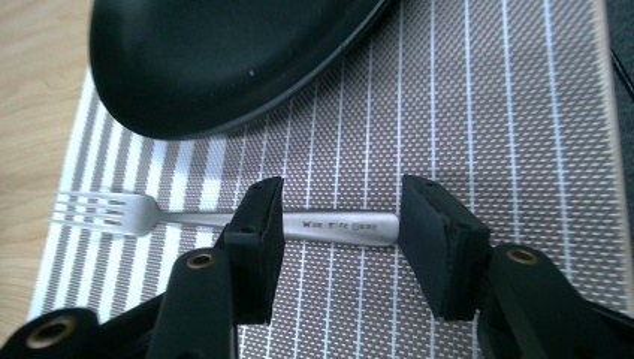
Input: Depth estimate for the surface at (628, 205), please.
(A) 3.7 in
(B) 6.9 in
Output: A
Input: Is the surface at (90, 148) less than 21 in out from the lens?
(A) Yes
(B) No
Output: A
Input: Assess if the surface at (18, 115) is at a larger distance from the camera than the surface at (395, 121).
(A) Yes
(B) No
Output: A
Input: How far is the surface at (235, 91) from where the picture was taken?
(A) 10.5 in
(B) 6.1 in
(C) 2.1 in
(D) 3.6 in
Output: B
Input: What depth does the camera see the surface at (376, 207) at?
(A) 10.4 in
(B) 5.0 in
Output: B
